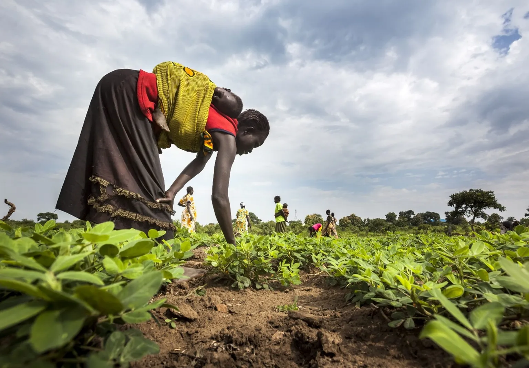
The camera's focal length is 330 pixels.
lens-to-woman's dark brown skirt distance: 1.84 metres
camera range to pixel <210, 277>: 1.83 metres
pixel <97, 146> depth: 1.82 metres
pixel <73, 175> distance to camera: 1.78 metres
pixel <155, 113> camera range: 2.02 metres
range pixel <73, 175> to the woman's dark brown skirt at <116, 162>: 0.23 metres
